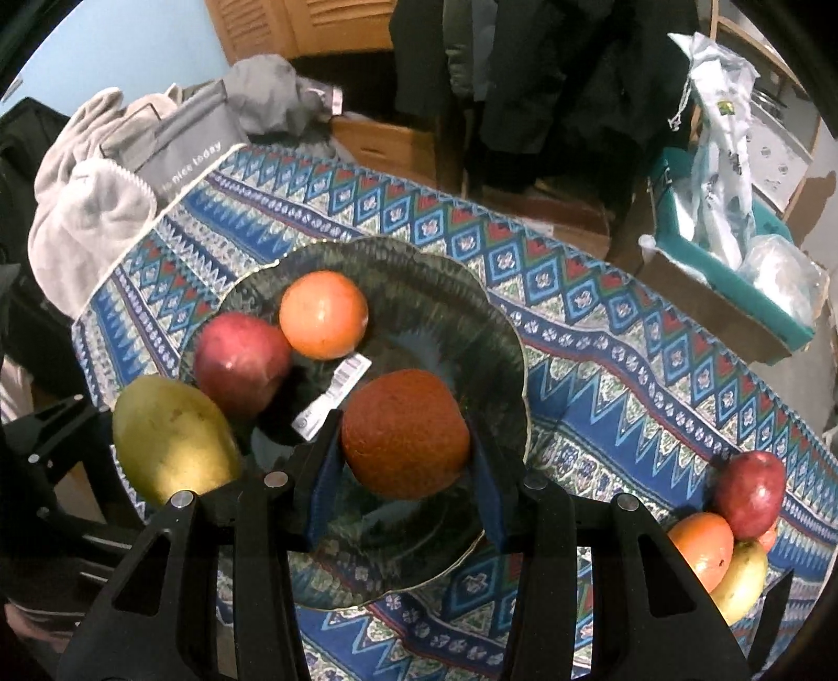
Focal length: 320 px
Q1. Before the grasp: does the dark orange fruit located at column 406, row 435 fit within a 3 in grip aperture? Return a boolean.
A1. True

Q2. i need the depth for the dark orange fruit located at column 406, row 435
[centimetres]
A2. 9.2 cm.

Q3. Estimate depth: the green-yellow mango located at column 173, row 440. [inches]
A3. 4.1 in.

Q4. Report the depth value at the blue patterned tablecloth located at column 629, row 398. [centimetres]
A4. 17.0 cm.

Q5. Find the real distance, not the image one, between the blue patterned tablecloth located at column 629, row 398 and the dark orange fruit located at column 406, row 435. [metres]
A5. 0.165 m.

